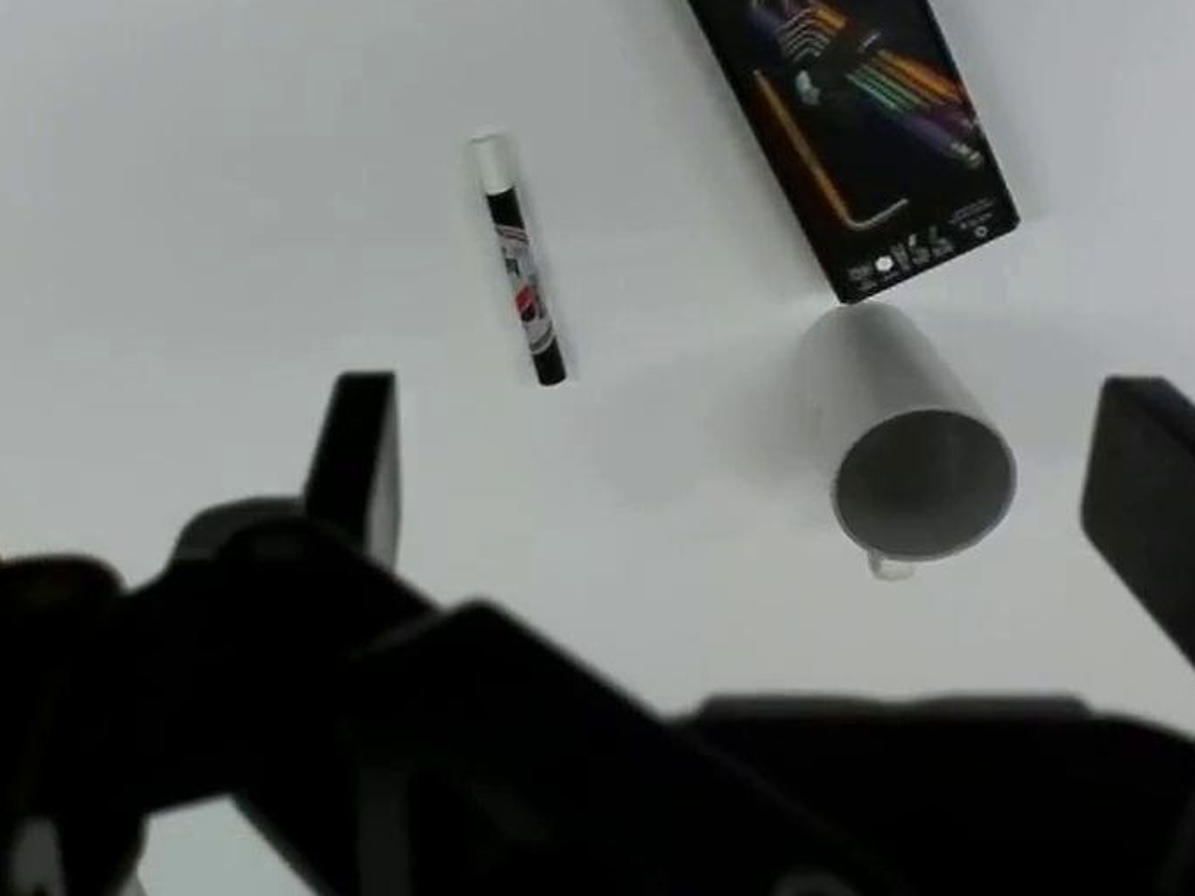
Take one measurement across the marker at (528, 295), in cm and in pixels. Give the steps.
Real span ≈ 14.7 cm
Edge pixels: (484, 134), (552, 383)
Apparent span = √((552 - 484)² + (383 - 134)²) = 258 px
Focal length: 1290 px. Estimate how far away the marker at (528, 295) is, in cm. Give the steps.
Depth = focal length · real span / apparent span = 1290 · 14.7 / 258 = 73.5 cm
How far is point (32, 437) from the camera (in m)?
0.752
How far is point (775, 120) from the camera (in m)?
0.628
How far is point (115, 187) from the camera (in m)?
0.688
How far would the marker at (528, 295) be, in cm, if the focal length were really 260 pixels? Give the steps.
Depth = focal length · real span / apparent span = 260 · 14.7 / 258 = 14.8 cm
